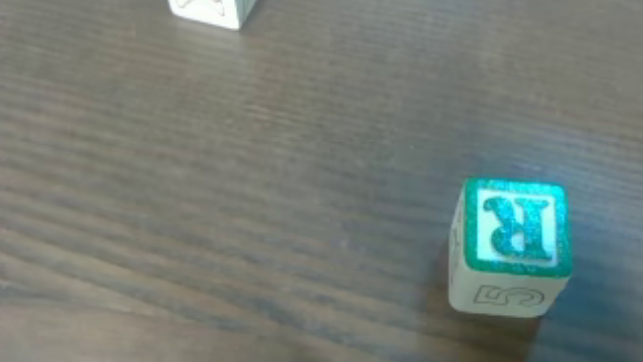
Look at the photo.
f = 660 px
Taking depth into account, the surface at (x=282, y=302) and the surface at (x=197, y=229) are 1.5 inches apart.
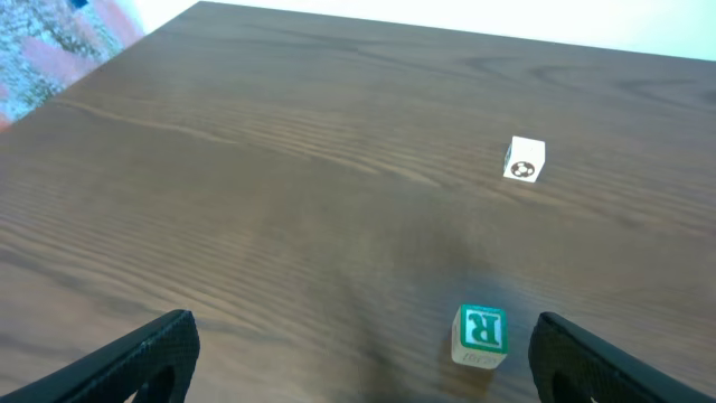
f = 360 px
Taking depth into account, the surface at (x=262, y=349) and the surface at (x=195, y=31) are 21.7 inches apart.
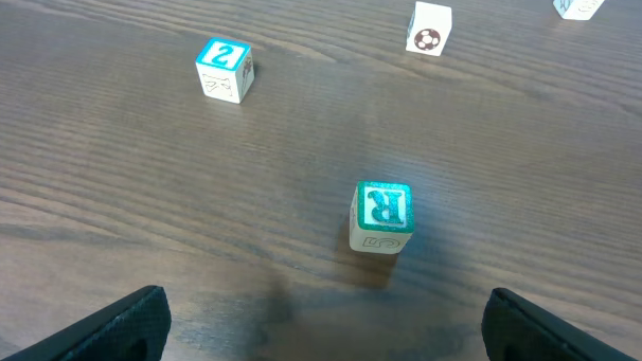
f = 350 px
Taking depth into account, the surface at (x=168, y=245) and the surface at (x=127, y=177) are 2.3 inches apart.
